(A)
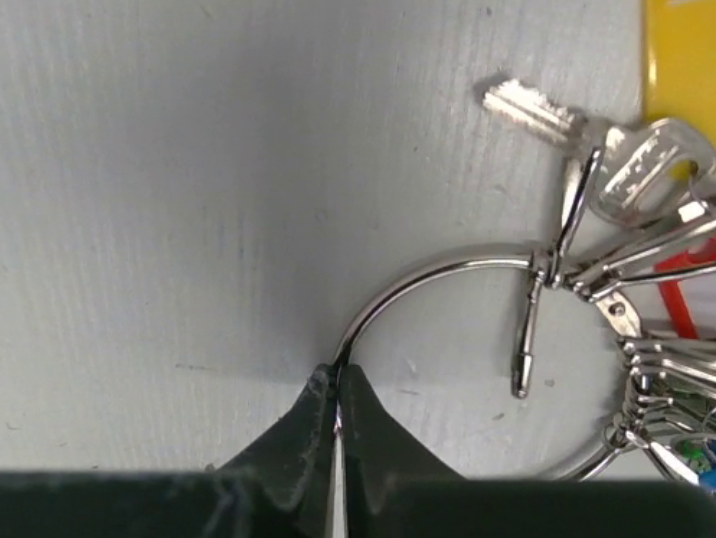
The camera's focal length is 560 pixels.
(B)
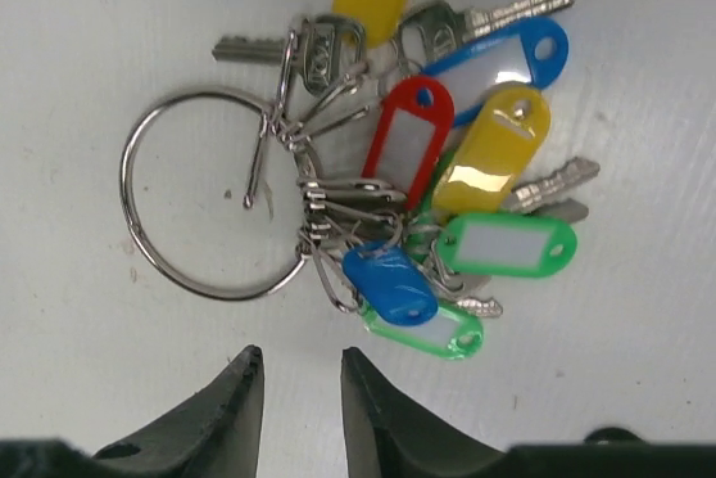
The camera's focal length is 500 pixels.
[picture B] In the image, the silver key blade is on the right.
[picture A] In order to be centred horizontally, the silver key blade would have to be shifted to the left.
